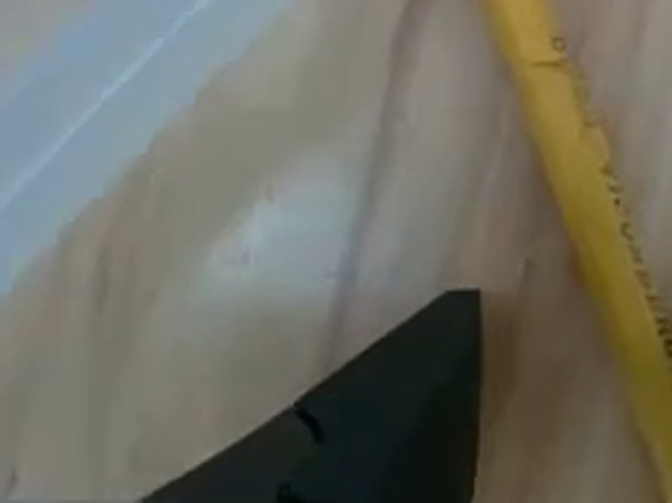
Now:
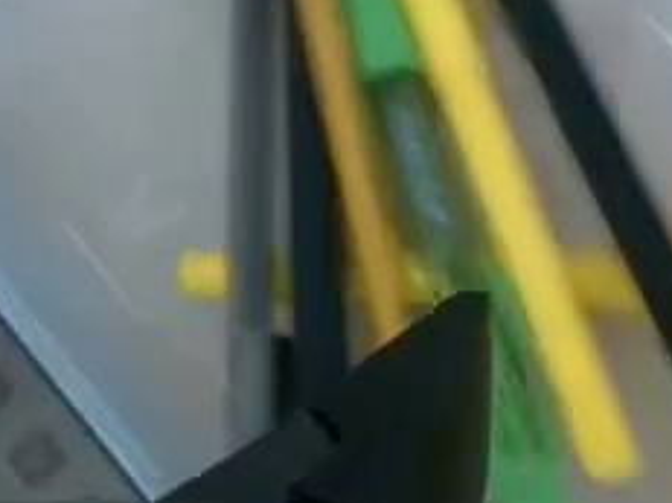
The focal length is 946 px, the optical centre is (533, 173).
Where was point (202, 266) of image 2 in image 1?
out of view
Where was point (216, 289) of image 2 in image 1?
out of view
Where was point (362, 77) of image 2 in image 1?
out of view
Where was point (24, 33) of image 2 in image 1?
out of view
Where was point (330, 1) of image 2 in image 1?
out of view
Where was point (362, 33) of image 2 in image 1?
out of view
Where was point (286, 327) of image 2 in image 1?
out of view
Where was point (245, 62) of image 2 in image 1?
out of view
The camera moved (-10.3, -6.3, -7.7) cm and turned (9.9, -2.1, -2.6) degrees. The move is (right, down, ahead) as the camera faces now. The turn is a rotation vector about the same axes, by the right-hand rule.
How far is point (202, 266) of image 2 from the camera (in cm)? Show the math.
In image 1: out of view, so can't triangulate
Depth: about 17.9 cm
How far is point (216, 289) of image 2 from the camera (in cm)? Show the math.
In image 1: out of view, so can't triangulate
Depth: about 17.7 cm
